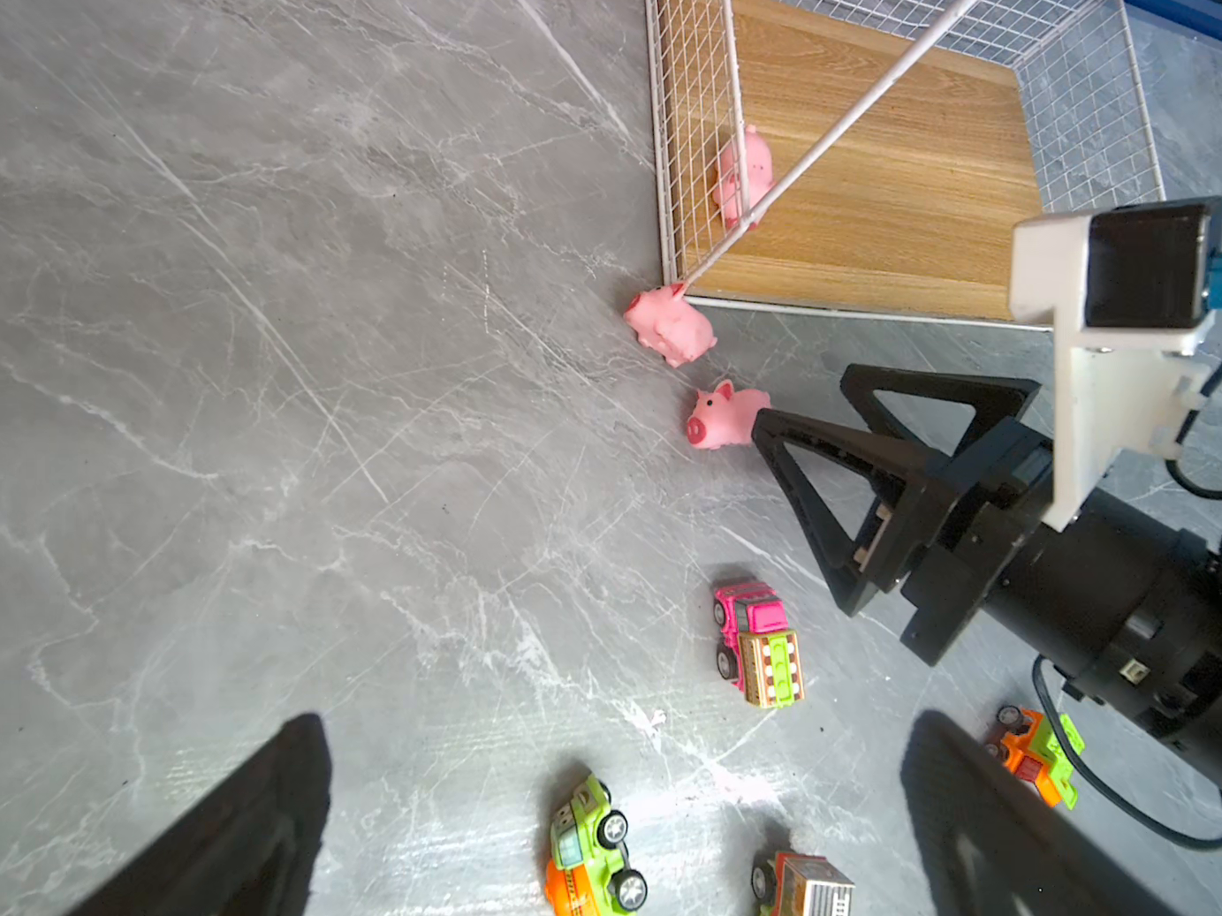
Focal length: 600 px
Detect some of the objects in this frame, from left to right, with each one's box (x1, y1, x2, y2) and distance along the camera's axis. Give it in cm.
pink toy pig: [624, 284, 717, 368]; 29.1 cm
pink toy truck: [713, 581, 804, 708]; 27.1 cm
pink toy pig: [717, 125, 774, 231]; 31.6 cm
green orange toy truck: [985, 705, 1085, 810]; 32.7 cm

